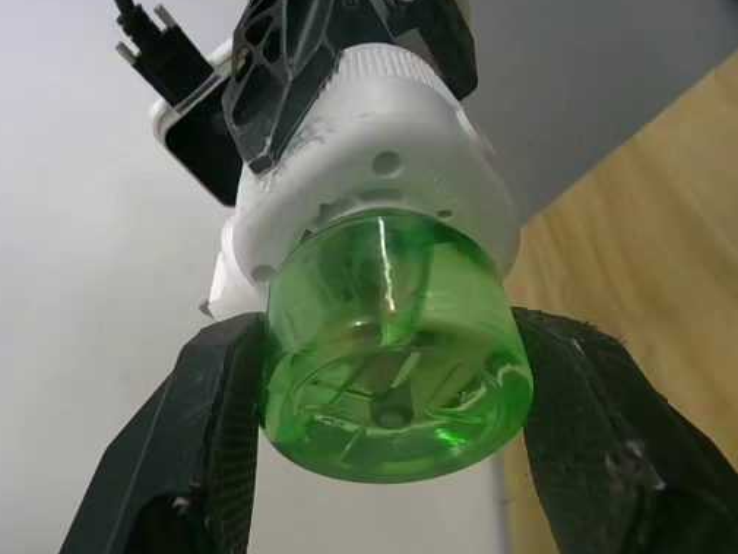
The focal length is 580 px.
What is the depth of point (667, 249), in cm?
37.8
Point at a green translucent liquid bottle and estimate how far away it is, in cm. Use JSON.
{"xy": [401, 377], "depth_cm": 8.3}
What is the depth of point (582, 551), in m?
0.073
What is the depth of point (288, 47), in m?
0.115
